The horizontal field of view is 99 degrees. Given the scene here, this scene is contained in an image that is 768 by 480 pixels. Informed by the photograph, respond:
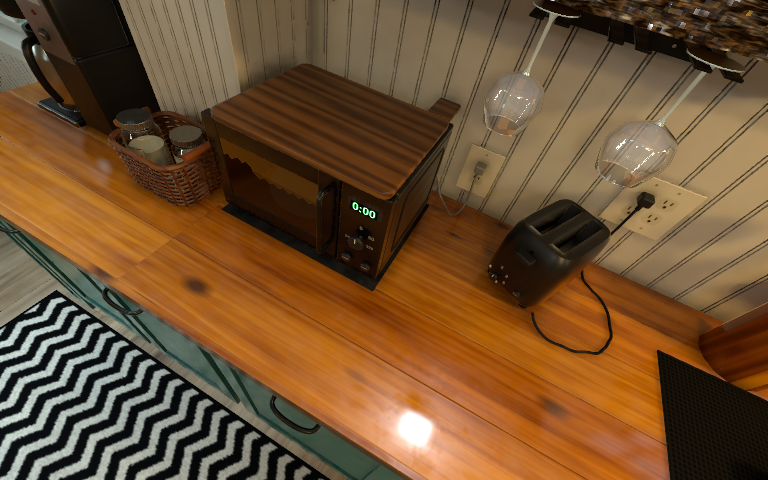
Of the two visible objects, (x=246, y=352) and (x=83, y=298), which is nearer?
(x=246, y=352)

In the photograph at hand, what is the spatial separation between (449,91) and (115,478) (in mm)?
1637

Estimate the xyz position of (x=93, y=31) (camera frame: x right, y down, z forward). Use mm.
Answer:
(-643, -461, 727)

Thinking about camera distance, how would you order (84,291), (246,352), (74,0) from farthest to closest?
(84,291) > (74,0) > (246,352)

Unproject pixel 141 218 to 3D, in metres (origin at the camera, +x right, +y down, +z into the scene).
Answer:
(-0.547, -0.049, 0.742)

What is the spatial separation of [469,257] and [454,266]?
0.054 m

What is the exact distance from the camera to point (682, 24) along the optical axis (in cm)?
31.9

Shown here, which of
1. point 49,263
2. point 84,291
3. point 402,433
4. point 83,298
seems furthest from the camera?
point 83,298

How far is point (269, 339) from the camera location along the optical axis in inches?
24.05

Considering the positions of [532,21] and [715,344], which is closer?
[532,21]

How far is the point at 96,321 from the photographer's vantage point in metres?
1.460

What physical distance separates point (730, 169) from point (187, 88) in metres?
1.149

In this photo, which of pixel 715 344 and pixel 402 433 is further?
pixel 715 344

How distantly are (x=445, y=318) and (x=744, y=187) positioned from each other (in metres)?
0.615

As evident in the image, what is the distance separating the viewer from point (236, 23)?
24.57 inches

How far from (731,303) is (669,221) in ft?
0.913

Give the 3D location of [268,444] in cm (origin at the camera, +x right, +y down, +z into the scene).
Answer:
(-44.5, 78.8, 126.7)

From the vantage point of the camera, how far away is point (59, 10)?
664 millimetres

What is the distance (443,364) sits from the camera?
24.84 inches

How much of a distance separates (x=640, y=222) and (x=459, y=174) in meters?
0.426

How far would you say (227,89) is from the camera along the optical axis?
721mm

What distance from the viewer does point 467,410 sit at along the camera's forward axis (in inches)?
22.99

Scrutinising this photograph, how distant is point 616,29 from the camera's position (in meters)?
0.500
